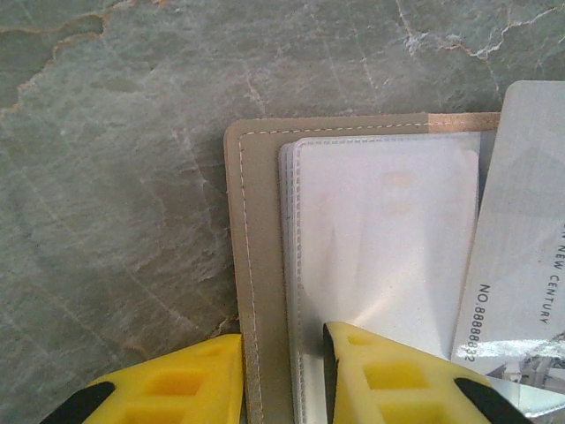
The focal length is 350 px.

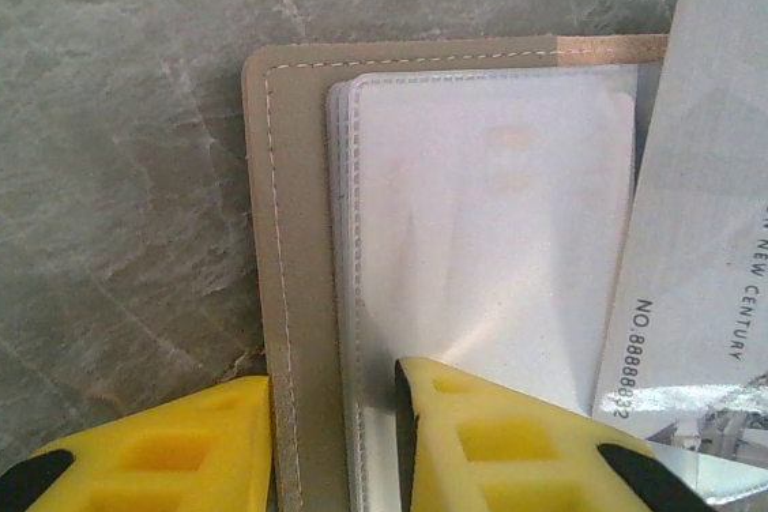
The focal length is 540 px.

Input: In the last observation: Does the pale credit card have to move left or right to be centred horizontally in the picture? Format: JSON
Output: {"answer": "left"}
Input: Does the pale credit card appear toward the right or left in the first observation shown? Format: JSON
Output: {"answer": "right"}
